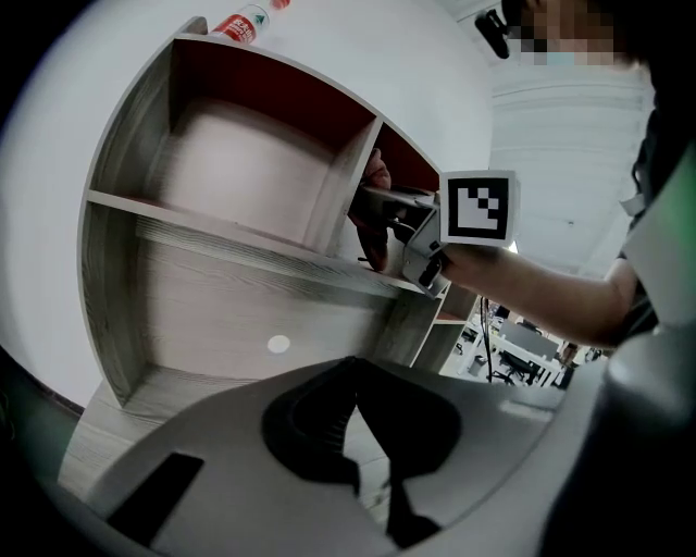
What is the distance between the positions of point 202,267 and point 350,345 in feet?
1.29

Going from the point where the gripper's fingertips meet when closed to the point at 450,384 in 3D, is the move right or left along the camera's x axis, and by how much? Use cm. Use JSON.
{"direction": "right", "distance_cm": 3.6}

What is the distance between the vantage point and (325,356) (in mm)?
412

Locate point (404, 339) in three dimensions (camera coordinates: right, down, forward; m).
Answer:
(0.149, 0.171, 0.422)

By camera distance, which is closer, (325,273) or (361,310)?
(325,273)

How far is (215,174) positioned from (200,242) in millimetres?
116

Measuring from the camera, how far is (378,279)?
0.25 metres

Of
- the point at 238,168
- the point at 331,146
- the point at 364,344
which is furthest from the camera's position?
the point at 364,344

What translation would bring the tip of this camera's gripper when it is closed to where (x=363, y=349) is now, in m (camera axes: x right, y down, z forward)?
(0.034, 0.165, 0.364)

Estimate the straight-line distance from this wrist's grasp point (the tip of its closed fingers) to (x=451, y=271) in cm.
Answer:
15.8

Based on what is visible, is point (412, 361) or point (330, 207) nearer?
point (330, 207)

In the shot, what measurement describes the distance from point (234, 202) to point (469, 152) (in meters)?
0.78

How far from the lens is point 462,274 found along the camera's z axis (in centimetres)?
18.0

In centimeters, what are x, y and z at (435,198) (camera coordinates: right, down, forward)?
(9.2, -8.6, 15.5)

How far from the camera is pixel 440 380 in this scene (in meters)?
0.06

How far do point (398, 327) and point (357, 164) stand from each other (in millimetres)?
410

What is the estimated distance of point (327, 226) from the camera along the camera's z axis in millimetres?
206

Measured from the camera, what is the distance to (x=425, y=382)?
0.207ft

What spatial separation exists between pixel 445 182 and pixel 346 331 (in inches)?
15.15

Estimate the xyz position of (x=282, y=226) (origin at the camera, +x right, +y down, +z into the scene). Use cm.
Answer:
(-12.3, -9.3, 28.0)

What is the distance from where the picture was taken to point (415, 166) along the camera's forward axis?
9.98 inches

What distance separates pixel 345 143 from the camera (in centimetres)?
24.7

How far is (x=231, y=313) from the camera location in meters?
0.27

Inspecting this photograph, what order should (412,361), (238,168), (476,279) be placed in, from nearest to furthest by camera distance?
(476,279) < (238,168) < (412,361)

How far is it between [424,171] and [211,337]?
52.3 centimetres

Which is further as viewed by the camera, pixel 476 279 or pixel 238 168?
pixel 238 168

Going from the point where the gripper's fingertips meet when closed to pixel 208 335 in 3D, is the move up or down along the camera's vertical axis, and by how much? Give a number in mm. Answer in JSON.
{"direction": "down", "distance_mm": 63}
